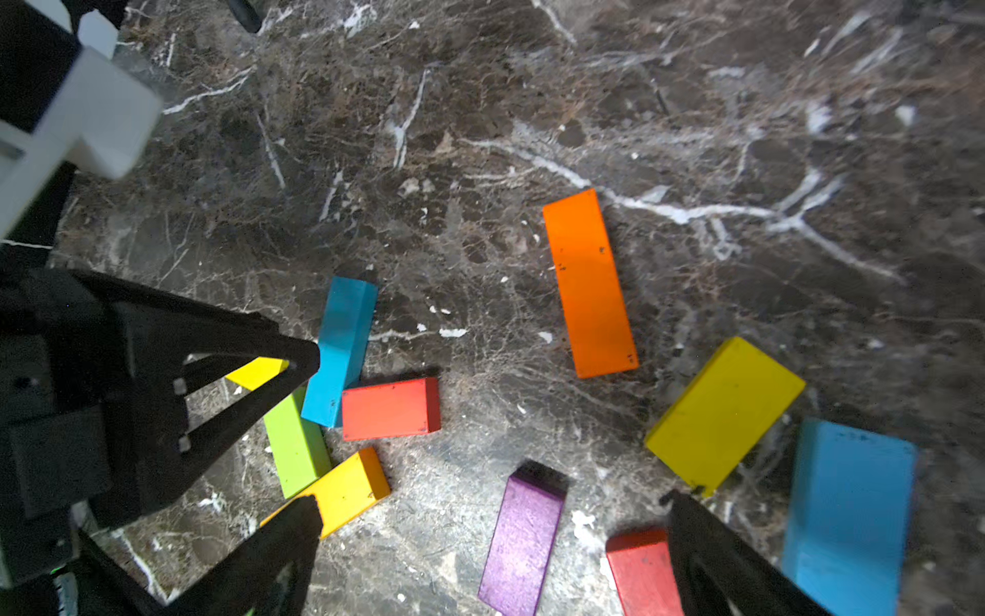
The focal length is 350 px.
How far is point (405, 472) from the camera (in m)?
0.211
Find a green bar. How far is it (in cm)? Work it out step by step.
Location: (299, 450)
Edge pixels: (271, 449), (322, 435)
Span in pixels = √((322 − 271)² + (449 − 435)²) = 53 px
True span ≈ 3.4 cm
Depth = focal length × true span ÷ span in pixels = 350 × 3.4 ÷ 53 = 22.5 cm
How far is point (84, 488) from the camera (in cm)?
9.7
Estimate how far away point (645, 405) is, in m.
0.171
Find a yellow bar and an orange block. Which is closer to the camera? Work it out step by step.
Yellow bar: pixel (744, 390), depth ≈ 14.6 cm
Orange block: pixel (603, 349), depth ≈ 16.8 cm
Comparison: 14.6 < 16.8
Answer: yellow bar
